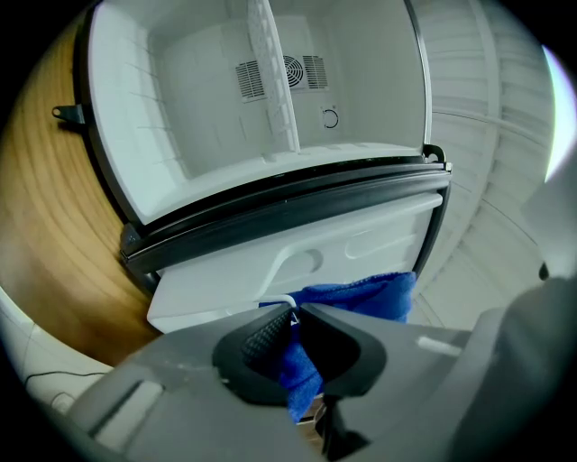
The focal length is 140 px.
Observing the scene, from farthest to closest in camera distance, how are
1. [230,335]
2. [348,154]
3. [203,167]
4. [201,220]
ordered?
[203,167]
[348,154]
[201,220]
[230,335]

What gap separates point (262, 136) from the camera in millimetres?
270

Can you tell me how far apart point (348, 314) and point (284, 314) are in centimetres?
4.6

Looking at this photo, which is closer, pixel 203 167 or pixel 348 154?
pixel 348 154

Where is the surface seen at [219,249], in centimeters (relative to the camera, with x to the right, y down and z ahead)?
(-6.8, 1.3, 11.5)

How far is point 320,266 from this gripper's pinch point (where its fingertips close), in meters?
0.058

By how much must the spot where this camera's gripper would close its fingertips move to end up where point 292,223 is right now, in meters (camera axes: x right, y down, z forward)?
(-0.009, -0.063, 0.005)

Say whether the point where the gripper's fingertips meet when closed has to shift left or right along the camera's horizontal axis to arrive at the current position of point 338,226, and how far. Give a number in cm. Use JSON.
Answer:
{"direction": "right", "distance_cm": 3.2}

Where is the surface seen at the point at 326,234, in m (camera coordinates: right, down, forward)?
(0.028, -0.001, 0.117)

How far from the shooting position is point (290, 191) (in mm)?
108

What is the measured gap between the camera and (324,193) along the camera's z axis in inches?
4.31

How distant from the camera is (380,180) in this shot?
0.374ft

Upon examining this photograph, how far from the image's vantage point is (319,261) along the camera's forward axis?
15.5 cm

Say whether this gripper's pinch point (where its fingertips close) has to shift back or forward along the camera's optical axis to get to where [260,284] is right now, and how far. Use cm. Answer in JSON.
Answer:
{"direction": "back", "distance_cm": 2.4}

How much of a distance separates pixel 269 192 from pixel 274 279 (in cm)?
10.1

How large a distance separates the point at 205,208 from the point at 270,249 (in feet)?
0.223

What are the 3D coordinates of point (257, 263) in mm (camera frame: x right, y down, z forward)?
(-29, 22, 103)

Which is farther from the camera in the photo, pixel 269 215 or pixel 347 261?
pixel 347 261

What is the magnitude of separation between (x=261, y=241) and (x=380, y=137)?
29.2 cm

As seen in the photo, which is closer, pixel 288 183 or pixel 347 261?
pixel 288 183

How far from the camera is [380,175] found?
11.5 centimetres

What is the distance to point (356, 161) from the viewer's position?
0.473 feet

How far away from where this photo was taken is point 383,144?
16.1 centimetres

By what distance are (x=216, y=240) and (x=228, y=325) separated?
0.069 m

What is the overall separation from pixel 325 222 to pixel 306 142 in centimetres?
27.1

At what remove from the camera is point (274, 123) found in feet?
0.842

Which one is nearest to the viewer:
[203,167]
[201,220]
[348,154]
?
[201,220]
